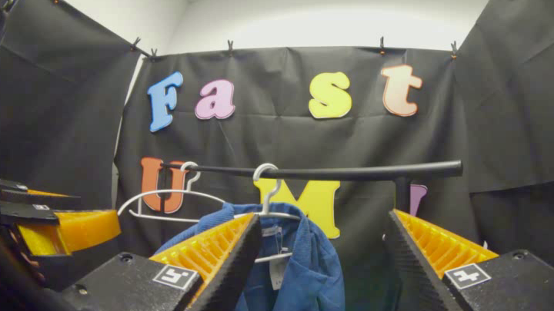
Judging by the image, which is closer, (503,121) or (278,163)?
(503,121)

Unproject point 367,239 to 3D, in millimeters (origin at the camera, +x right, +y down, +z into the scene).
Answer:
(348, 408, 901)

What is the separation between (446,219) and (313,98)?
860 millimetres

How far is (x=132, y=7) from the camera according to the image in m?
1.396

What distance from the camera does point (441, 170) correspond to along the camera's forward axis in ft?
0.700

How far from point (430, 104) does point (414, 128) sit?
170 millimetres

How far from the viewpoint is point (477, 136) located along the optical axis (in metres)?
0.750

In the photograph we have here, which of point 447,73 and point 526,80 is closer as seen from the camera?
point 526,80

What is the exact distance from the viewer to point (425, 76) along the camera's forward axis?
94.6 centimetres

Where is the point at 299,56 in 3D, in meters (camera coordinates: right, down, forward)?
(0.102, -0.561, 1.124)

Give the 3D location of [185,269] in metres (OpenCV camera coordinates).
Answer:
(-0.040, 0.055, 0.087)

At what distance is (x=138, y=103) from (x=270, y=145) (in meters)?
0.666

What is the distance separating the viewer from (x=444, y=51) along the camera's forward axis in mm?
937

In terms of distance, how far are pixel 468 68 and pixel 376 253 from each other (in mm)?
1006

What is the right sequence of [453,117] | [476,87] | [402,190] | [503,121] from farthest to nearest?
[453,117]
[476,87]
[503,121]
[402,190]

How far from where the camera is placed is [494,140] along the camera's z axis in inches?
24.40

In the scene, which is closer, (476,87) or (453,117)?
(476,87)

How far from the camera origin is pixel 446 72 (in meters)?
0.930

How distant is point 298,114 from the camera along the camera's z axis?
107.8 centimetres

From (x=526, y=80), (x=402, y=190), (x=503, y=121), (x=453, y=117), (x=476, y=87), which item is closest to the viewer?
(x=402, y=190)

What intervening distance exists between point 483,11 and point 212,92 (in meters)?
1.295

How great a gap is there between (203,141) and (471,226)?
1261mm

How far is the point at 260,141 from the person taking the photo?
1083 mm
